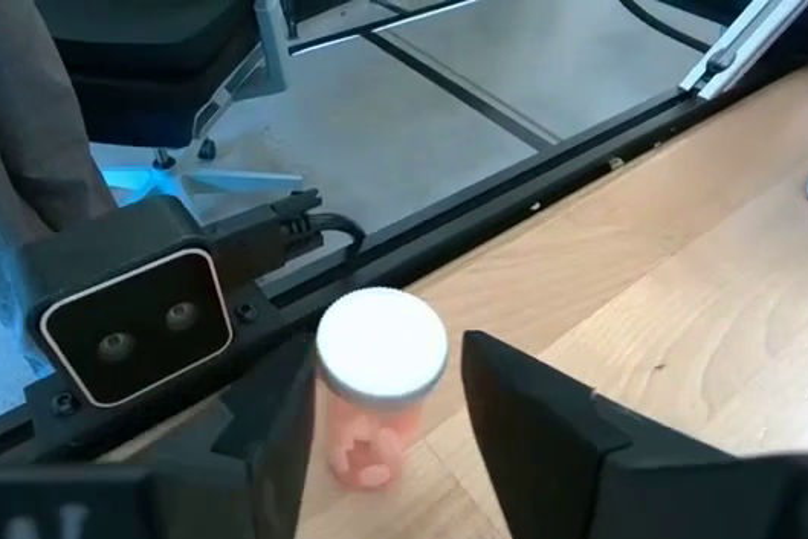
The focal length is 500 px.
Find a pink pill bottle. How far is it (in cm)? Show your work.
Location: (381, 336)
Edges: (326, 388), (433, 388)
Span in pixels = 433 - 326 = 107 px
True span ≈ 2.1 cm
Distance = focal length × true span / span in pixels = 500 × 2.1 / 107 = 9.8 cm
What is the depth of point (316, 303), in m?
0.179
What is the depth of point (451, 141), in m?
1.650
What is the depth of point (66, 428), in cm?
14.4
